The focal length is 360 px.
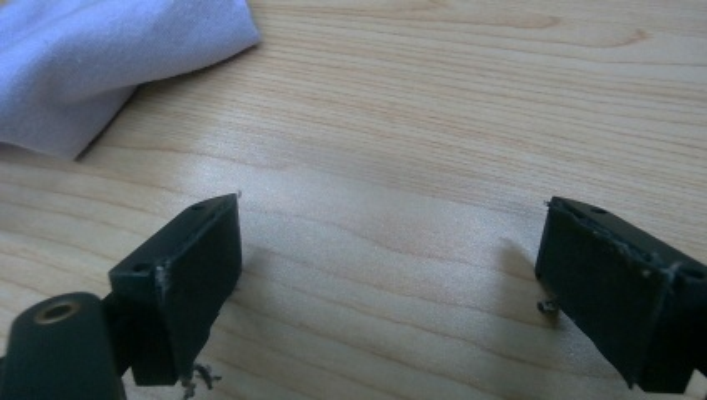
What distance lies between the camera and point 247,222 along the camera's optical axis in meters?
0.109

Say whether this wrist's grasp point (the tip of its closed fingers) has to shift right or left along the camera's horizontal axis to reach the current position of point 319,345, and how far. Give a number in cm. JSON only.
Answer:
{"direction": "left", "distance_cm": 1.7}

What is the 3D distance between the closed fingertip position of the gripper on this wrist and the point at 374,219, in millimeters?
4

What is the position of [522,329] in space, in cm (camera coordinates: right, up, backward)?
(4.5, -3.4, -9.5)

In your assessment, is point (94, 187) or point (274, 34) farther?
point (274, 34)

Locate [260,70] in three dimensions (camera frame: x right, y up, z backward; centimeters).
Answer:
(-3.5, 4.9, -13.8)

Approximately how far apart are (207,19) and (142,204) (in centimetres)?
6.5

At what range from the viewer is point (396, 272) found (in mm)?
102

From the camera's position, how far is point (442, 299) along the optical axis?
9.8 cm

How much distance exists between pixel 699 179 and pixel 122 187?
7.24 inches

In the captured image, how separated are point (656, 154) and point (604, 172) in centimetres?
2.1

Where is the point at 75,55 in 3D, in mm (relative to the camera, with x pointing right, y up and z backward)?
(-74, 38, -95)

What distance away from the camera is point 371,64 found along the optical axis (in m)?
0.139

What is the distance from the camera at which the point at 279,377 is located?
0.090 m

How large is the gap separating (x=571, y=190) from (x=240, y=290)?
0.104 m

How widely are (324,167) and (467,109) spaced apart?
0.184 ft

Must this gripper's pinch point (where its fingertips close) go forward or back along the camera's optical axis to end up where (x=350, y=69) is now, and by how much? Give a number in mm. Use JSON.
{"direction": "forward", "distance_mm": 26}

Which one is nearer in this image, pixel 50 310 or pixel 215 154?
pixel 50 310

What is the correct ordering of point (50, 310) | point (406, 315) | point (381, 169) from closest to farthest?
point (50, 310)
point (406, 315)
point (381, 169)

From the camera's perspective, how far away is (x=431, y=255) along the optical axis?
0.341ft

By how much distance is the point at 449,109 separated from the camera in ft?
0.424

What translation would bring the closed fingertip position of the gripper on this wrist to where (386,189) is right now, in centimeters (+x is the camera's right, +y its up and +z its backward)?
(0.2, 1.0, -0.2)

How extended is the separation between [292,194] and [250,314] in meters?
0.037

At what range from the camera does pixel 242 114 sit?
128 mm

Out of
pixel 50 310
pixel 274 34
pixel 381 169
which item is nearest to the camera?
pixel 50 310

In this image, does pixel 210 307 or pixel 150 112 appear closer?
pixel 210 307

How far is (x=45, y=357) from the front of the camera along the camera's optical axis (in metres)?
0.048
